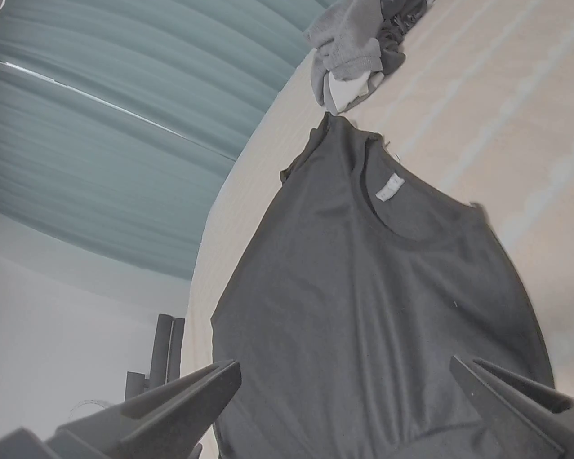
Please verify whether the lens is less than 9.4 inches from point (243, 337). nope
Please verify whether the lens is less than 20 inches from point (402, 167). yep
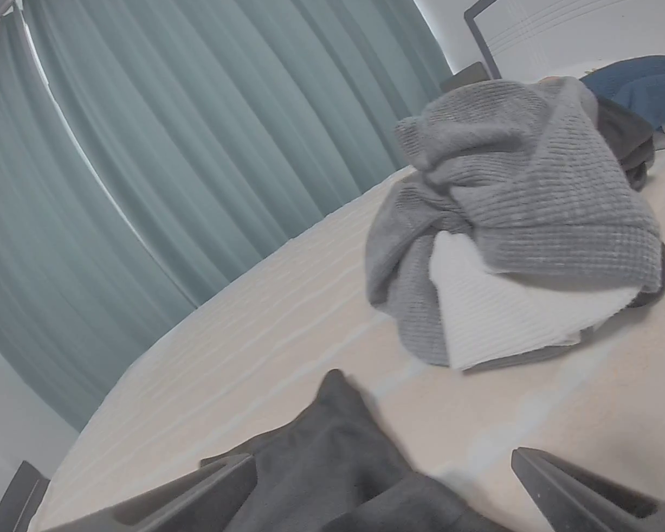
Please verify whether the lens is less than 22 inches from point (464, 80). nope
Please verify whether the lens is less than 68 inches from point (181, 106). yep
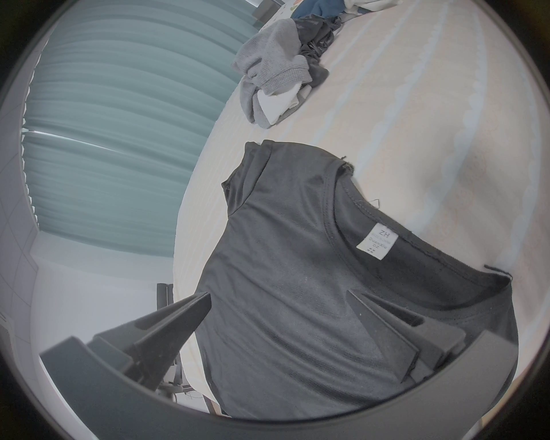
Please verify whether the lens is less than 21 inches from point (212, 104). nope
Please verify whether the lens is less than 20 inches from point (209, 101). nope
